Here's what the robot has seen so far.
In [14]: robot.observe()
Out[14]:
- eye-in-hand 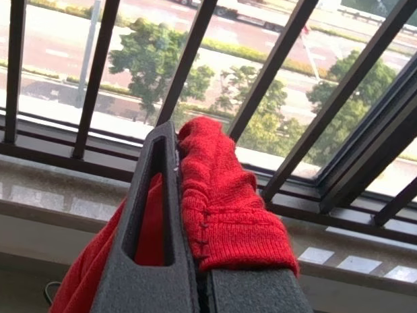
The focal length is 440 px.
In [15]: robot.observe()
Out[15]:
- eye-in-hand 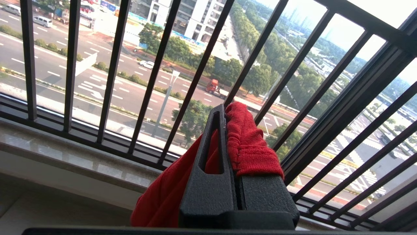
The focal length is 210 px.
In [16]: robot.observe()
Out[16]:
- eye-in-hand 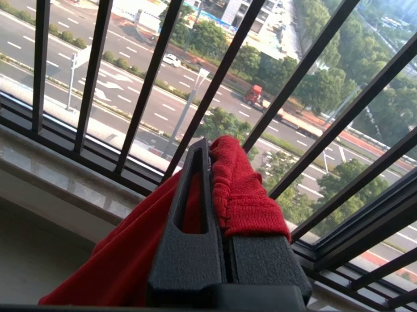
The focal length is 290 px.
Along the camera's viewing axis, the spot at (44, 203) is eight hundred eighty-four millimetres out.
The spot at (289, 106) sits six hundred forty-eight millimetres from the camera.
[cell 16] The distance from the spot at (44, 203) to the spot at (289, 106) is seven hundred seventy-nine millimetres.
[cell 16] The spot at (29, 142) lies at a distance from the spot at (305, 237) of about nine hundred twenty-three millimetres.
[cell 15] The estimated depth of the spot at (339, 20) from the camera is five hundred fifty-six millimetres.
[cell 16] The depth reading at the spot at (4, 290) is seven hundred ninety-two millimetres.
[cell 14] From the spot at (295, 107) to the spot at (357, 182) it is two hundred twelve millimetres.
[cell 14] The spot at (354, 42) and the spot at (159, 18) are two hundred ninety-nine millimetres apart.
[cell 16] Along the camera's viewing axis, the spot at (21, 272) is eight hundred forty millimetres out.
